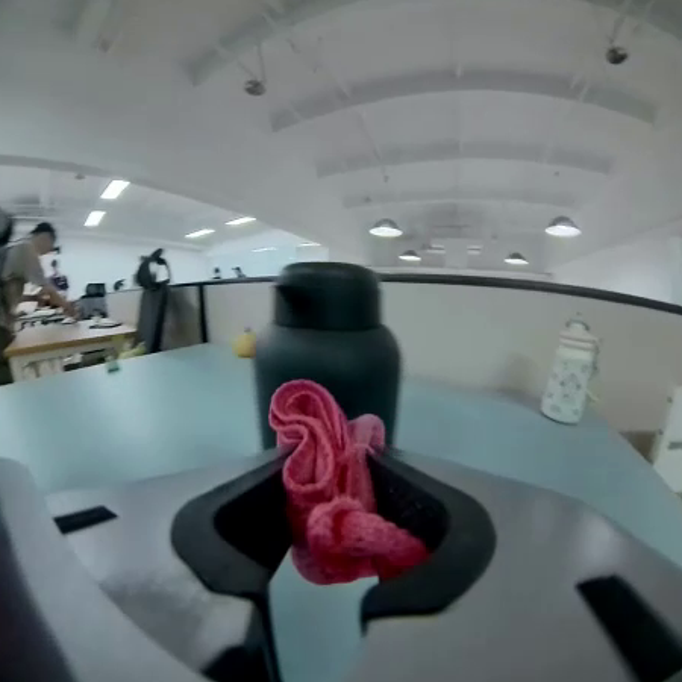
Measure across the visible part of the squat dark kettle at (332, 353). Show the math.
Real span ≈ 11.3 cm
Edges: (252, 356), (399, 351)
Span in the image = √((399 − 252)² + (356 − 351)²) = 147 px
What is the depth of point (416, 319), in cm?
53.6
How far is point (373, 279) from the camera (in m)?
0.17
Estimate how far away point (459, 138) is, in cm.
277.0
